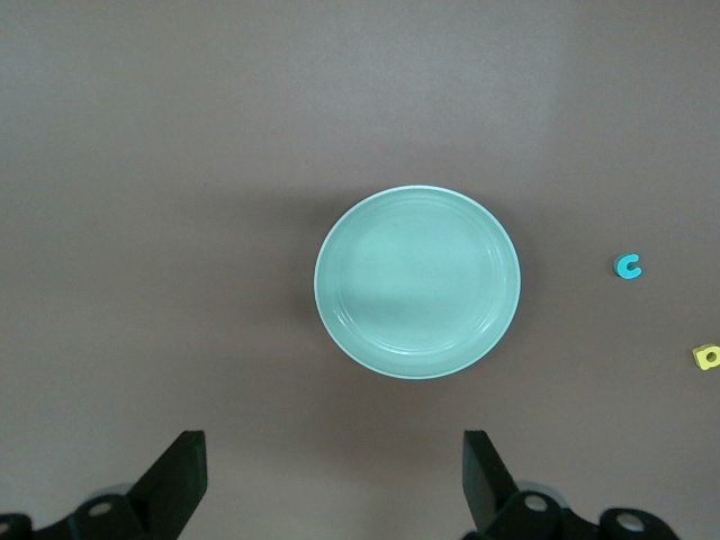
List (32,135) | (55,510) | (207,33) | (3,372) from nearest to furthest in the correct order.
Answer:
1. (207,33)
2. (32,135)
3. (3,372)
4. (55,510)

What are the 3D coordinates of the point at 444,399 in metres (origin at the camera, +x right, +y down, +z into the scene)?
(0.091, 0.139, 0.485)

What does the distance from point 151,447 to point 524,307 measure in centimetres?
46.8

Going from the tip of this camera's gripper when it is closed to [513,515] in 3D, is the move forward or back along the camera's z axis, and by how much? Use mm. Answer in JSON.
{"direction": "back", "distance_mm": 64}

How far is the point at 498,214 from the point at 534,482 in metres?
0.324

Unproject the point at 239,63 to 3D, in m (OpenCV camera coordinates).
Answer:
(-0.113, -0.192, 0.393)

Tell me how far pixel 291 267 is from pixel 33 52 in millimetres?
309

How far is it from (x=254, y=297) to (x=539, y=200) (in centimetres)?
30.2

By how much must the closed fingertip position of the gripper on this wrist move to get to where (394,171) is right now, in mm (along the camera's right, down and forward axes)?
(40, -160, 250)

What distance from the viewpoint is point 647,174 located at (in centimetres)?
40.0

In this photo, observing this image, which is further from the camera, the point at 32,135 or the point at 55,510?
the point at 55,510

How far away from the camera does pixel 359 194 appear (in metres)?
0.423

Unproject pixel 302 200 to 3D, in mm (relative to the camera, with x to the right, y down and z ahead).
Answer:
(-60, -73, 428)

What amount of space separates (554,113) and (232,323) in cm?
38.0

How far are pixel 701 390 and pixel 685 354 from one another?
0.160 feet

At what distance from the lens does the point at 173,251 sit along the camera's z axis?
451 mm

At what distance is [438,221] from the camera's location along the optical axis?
420mm

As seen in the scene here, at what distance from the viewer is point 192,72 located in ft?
1.306

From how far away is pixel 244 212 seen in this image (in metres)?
0.434

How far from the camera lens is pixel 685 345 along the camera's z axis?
0.448 meters

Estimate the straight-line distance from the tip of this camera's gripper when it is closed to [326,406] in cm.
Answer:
34.5

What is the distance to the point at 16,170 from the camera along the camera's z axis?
0.436 meters

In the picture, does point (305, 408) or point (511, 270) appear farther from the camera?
point (305, 408)

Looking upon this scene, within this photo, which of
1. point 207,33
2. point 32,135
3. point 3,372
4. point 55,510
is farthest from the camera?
point 55,510

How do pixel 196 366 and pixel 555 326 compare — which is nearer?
pixel 555 326

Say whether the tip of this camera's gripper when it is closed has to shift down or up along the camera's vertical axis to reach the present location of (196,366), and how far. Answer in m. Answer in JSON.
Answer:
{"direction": "down", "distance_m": 0.041}

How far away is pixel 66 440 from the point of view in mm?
534
